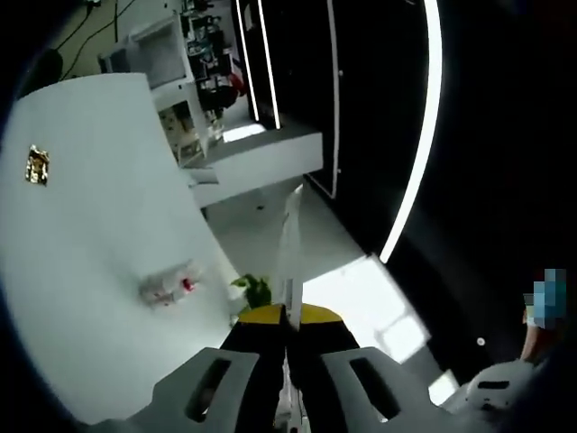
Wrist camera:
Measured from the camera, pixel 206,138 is 2.580 meters away.
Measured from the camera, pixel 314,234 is 3.216 meters away.
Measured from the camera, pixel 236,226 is 3.309 meters away.
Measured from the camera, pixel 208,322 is 0.657 meters away.
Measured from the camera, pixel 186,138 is 3.466 meters away.
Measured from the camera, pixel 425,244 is 2.051 meters away.
